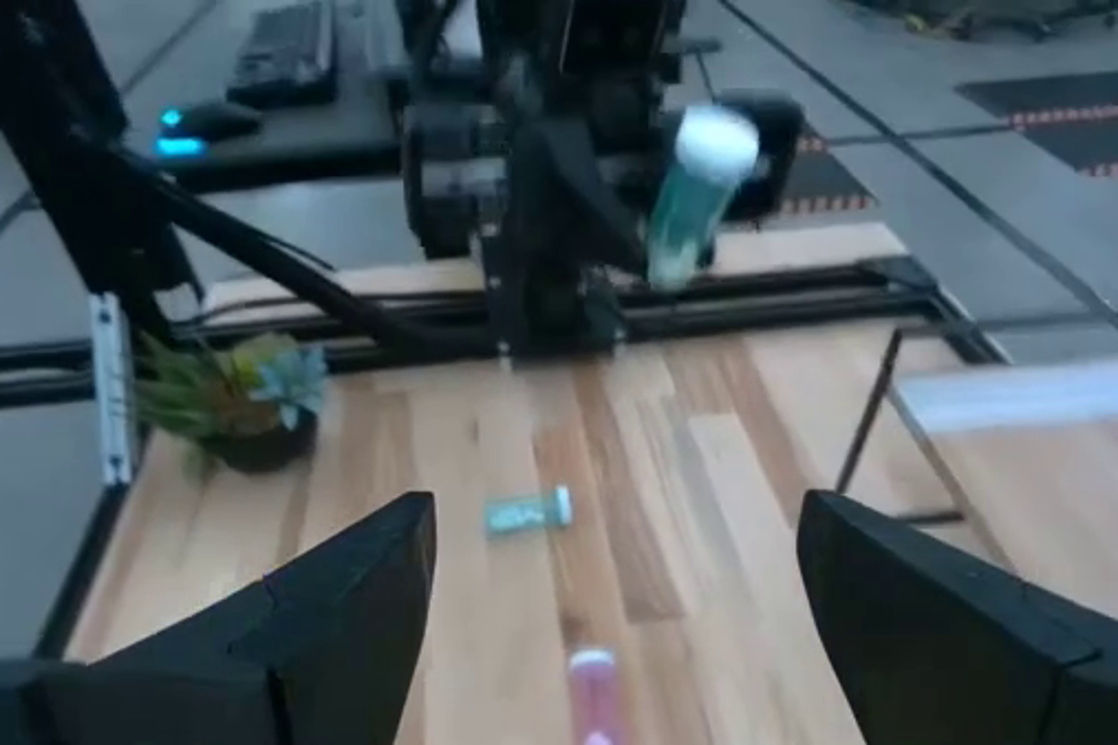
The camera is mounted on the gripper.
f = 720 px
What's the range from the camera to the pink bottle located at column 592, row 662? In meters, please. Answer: 0.421 m
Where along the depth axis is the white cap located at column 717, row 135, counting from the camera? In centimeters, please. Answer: 22.6 cm
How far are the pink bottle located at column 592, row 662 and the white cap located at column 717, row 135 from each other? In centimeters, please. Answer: 30.8 cm
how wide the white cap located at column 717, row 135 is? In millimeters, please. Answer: 26 mm
